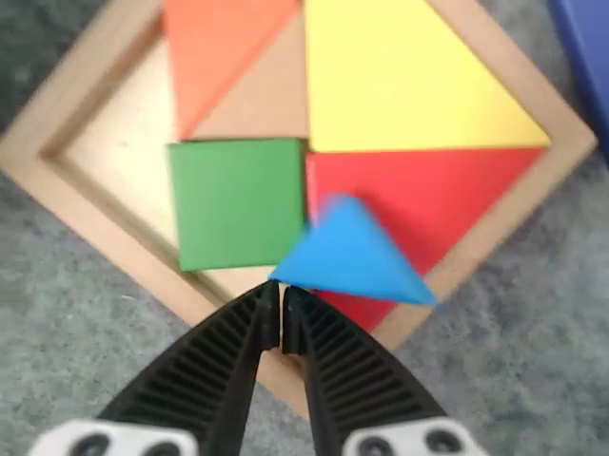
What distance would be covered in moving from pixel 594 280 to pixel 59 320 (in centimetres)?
17.0

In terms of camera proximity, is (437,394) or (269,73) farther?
(437,394)

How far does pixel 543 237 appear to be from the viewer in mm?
138

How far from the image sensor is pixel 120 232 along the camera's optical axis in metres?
0.122

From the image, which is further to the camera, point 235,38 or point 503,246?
point 503,246

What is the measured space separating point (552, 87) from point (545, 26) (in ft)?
0.069

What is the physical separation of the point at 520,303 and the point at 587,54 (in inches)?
3.01

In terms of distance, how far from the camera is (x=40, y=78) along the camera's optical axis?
122 millimetres

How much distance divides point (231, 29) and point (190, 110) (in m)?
0.024

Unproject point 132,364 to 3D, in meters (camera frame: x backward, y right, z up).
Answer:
(-0.138, -0.053, -0.045)

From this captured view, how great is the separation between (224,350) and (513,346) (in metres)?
0.099

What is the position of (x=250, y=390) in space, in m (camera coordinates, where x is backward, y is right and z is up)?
(-0.106, -0.012, -0.041)

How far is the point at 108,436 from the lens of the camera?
71 millimetres

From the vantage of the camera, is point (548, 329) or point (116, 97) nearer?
point (116, 97)

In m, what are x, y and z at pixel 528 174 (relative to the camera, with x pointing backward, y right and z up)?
(-0.124, 0.066, 0.014)

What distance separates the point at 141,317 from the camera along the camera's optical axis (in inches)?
5.34

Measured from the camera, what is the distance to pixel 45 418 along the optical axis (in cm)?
14.0

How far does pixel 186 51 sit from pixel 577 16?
10.8cm

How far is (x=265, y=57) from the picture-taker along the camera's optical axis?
116 mm

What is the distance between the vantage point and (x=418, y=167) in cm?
12.2

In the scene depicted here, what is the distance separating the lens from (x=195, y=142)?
0.387 feet
